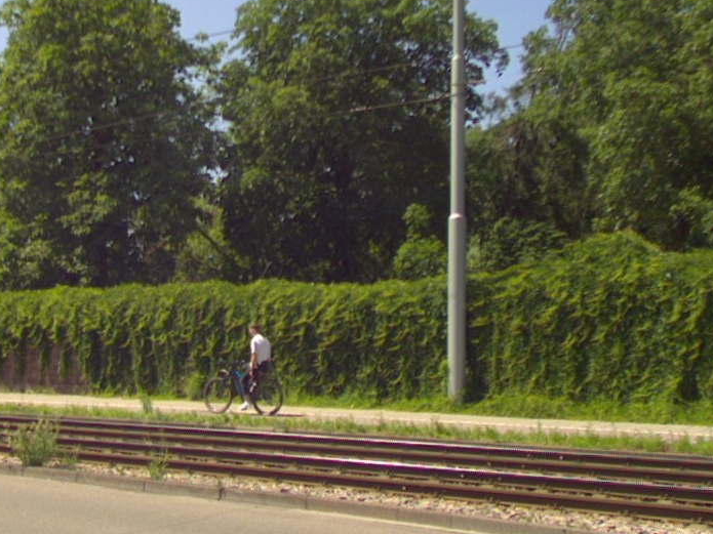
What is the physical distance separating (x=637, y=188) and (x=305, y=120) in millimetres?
10110

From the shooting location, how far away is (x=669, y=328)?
67.2 feet

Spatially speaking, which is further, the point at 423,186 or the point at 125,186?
the point at 423,186

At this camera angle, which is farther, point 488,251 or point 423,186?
point 488,251

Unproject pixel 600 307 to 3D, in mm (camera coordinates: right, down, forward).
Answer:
(4476, 787, 21036)

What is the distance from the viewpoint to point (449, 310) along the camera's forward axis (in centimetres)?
2257

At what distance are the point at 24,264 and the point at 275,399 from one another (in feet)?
44.1

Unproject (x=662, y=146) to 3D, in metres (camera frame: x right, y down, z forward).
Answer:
(6.59, -2.58, 25.31)

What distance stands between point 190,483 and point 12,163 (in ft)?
78.1

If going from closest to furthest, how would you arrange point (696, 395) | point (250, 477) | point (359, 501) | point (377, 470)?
point (359, 501) < point (250, 477) < point (377, 470) < point (696, 395)

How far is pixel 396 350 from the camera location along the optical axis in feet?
75.5

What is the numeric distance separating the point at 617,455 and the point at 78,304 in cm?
1642

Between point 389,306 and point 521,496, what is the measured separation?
41.3 ft

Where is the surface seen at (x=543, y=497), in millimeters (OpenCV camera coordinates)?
(1763, 2197, 10549)

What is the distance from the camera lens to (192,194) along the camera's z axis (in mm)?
33352

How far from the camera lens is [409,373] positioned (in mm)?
22837

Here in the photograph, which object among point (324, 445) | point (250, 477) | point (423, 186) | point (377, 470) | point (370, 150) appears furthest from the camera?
point (423, 186)

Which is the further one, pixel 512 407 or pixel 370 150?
pixel 370 150

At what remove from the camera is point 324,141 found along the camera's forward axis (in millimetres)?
31176

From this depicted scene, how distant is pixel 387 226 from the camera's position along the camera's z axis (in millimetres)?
33305

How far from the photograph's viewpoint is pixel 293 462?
13.6 meters

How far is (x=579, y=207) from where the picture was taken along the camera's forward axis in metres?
48.3

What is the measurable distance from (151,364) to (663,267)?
1237 centimetres
